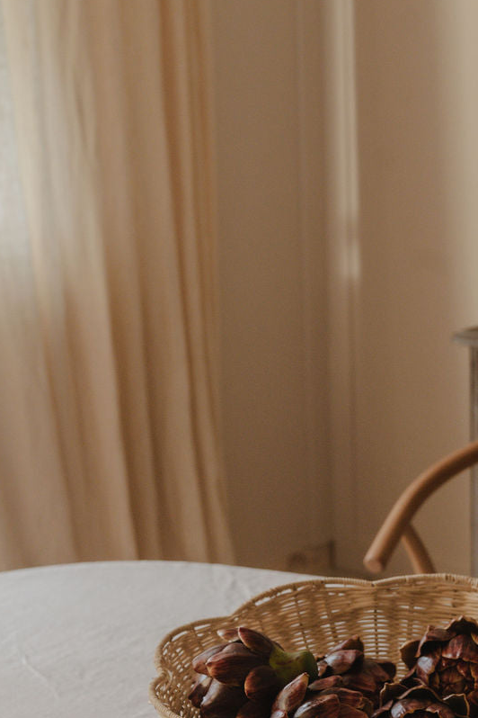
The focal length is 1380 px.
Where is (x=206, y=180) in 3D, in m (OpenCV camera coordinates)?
(-0.07, -0.36, 2.79)

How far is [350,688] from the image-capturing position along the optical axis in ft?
3.17

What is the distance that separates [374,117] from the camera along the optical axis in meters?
3.00

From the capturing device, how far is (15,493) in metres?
2.58

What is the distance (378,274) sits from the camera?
3.08m

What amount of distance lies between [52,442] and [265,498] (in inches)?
28.6

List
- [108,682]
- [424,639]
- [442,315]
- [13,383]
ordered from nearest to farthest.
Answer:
[424,639] < [108,682] < [13,383] < [442,315]

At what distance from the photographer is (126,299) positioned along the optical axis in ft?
8.80

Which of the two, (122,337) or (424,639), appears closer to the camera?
(424,639)

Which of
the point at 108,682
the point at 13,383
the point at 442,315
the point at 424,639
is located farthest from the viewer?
the point at 442,315

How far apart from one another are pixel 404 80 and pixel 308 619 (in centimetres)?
197

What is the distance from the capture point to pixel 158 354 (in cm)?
275

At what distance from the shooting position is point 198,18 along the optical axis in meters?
2.72

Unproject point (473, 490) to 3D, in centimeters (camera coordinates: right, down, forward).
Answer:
(39, 22, 228)

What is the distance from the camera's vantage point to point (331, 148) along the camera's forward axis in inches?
122

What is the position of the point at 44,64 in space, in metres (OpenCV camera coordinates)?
(-0.35, -0.53, 2.49)

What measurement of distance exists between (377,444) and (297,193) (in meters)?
0.60

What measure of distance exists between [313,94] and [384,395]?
2.29 feet

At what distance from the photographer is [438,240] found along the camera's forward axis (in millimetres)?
2951

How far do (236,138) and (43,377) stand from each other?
0.74m

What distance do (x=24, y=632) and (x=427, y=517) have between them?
1.73m

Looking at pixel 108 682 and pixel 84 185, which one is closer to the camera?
pixel 108 682

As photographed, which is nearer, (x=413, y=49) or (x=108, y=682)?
(x=108, y=682)
